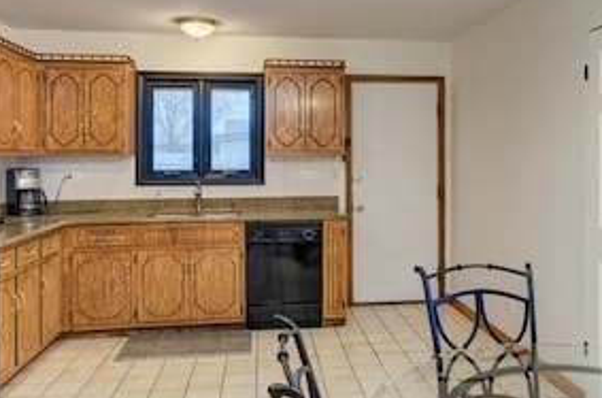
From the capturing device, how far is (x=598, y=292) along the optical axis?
9.54 feet

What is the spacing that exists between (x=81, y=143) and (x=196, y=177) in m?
0.95

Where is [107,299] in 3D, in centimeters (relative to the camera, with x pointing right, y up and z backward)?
(-142, -72, -444)

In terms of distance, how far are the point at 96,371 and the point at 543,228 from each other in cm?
292

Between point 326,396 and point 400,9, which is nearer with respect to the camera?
point 326,396

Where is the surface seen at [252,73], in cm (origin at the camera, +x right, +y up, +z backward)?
(-41, 110, -495)

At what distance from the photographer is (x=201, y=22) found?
416cm

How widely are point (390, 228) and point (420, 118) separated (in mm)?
1041

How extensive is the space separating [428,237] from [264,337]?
5.86 feet

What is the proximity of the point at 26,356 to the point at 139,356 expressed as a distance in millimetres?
690

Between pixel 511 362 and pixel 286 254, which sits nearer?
pixel 511 362

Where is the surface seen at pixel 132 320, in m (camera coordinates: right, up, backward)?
(-1.24, -0.88, -4.48)

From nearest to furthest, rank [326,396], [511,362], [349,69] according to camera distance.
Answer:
[511,362], [326,396], [349,69]

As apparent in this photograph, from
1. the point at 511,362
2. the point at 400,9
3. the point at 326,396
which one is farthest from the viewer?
the point at 400,9

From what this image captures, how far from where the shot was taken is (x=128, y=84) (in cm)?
461

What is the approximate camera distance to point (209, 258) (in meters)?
4.51

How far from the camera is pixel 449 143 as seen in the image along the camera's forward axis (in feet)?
16.9

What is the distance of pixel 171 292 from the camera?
14.7 feet

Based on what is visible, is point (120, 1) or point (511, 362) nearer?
point (511, 362)

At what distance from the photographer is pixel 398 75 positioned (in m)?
5.10

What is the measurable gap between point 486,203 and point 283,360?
11.3ft

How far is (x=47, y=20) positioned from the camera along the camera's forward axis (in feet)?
14.5

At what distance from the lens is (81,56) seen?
456 centimetres
